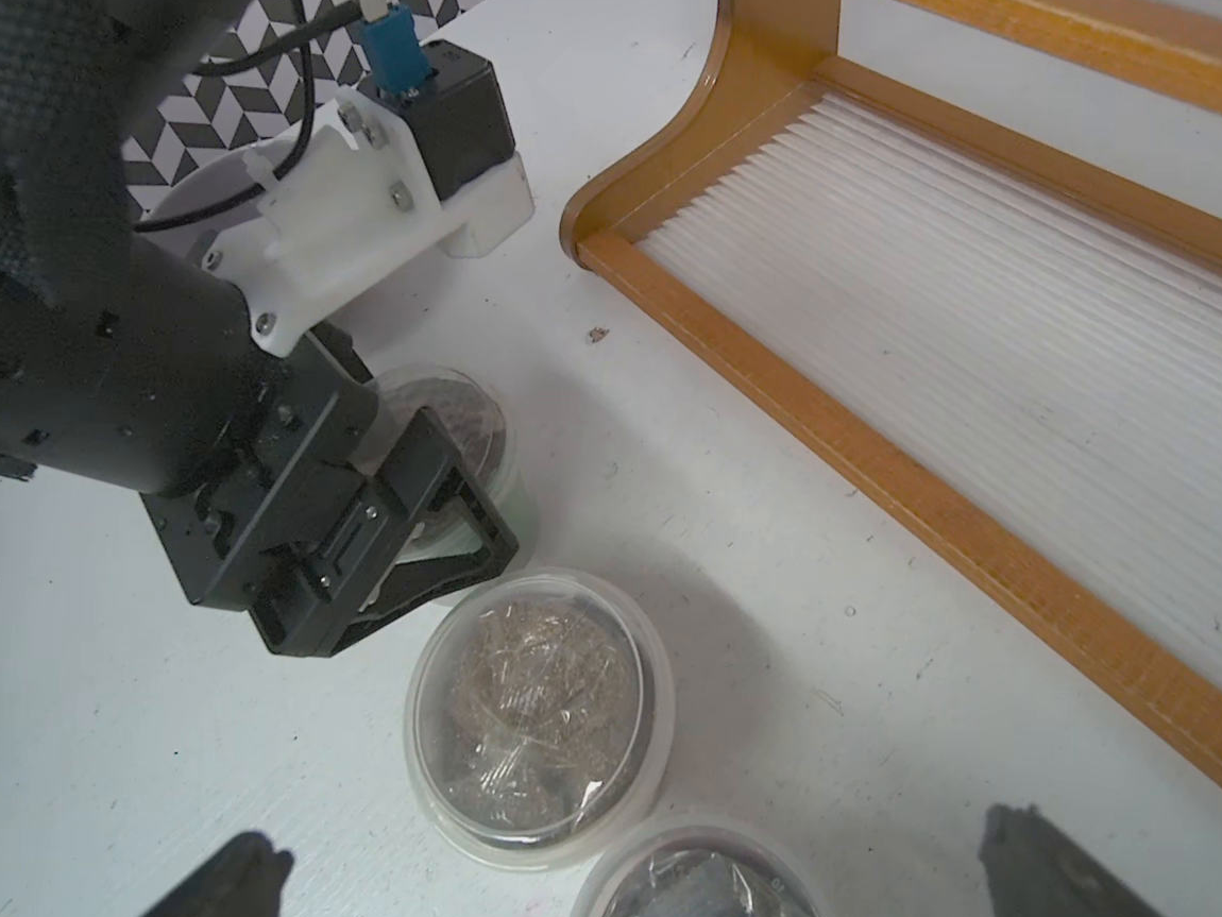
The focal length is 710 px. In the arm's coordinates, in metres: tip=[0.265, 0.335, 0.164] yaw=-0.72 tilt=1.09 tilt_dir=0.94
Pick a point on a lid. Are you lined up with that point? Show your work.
Lid: at (541, 689)
Spot straight below the gripper: (663, 914)
Offset right in the picture ≈ -0.031 m
Offset up in the picture ≈ 0.051 m
Picture right, in the arm's axes = (cos(yaw), sin(yaw)) = (cos(-0.72), sin(-0.72)) = (0.752, -0.659)
Picture up, in the arm's axes = (-sin(yaw), cos(yaw)) = (0.659, 0.752)
Move = offset right × picture right + offset up × picture up = -0.031 × (0.752, -0.659) + 0.051 × (0.659, 0.752) = (0.010, 0.059) m
New position = tip + move = (0.265, 0.335) + (0.010, 0.059) = (0.275, 0.394) m
Length of the move = √(0.010² + 0.059²) = 0.060 m
Lined up (within 0.02 m)? 0.060 ≥ 0.02, so no
